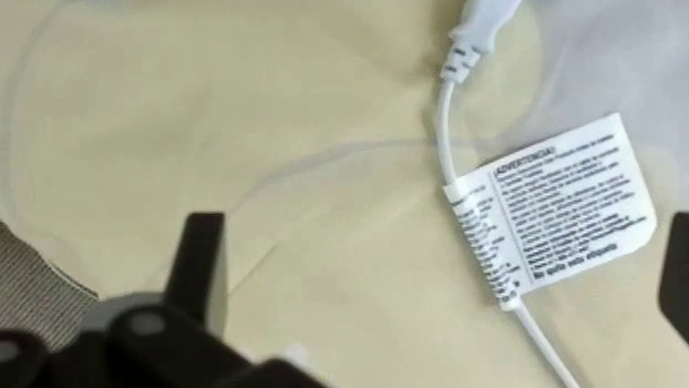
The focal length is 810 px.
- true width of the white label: 2.8 inches
